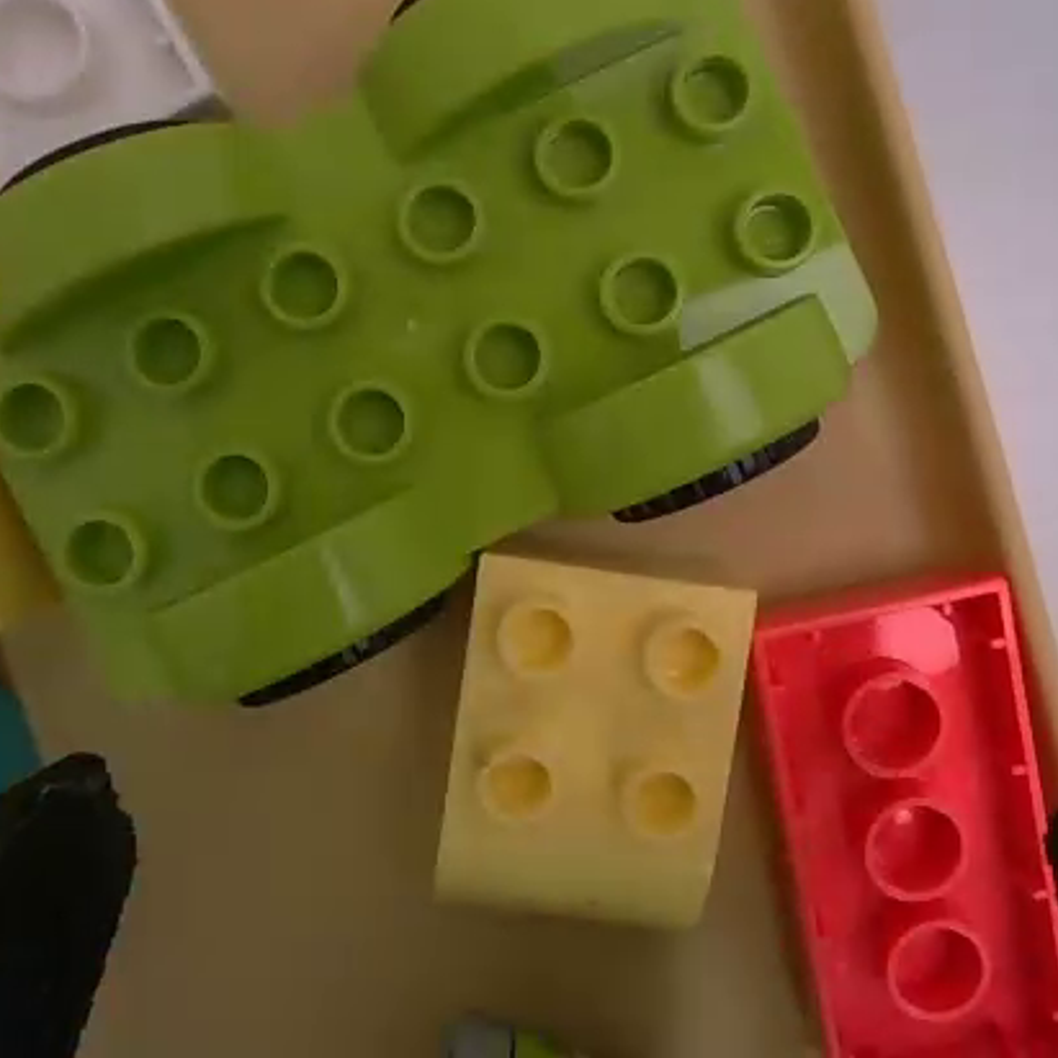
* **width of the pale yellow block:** 3 cm
